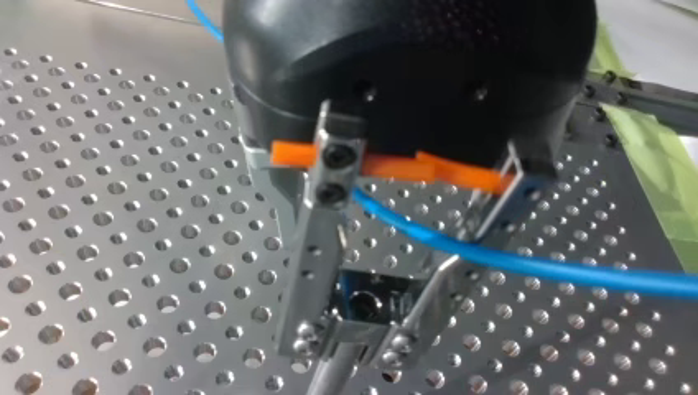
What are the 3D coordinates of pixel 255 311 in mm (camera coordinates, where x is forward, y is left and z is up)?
(226, 45, -45)

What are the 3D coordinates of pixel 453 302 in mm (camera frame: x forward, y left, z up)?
(99, -19, -18)

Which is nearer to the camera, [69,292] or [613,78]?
[69,292]

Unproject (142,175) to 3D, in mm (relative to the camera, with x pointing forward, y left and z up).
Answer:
(262, 111, 20)

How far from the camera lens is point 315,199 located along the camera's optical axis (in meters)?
0.071

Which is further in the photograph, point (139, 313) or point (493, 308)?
point (493, 308)

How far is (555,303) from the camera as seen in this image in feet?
0.865

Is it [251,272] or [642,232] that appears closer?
[251,272]

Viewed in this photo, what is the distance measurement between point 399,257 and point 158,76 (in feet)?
0.612

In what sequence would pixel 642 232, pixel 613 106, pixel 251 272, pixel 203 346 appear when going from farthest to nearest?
pixel 613 106 → pixel 642 232 → pixel 251 272 → pixel 203 346

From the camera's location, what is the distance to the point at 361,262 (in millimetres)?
253

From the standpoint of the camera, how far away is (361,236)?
264 millimetres

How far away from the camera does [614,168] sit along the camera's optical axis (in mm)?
351

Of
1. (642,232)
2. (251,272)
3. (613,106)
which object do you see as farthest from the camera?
(613,106)

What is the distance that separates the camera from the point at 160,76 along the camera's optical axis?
1.018 feet

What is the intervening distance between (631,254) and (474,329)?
12.5cm

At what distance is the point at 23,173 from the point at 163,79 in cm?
10.0

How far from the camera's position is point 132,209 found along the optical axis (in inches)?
9.78

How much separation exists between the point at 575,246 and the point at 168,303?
22.4 cm

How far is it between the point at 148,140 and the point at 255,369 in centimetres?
14.4

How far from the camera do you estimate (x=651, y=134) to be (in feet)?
1.250

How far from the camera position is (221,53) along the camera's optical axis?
339 mm

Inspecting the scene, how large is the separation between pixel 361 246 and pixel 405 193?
0.051 m
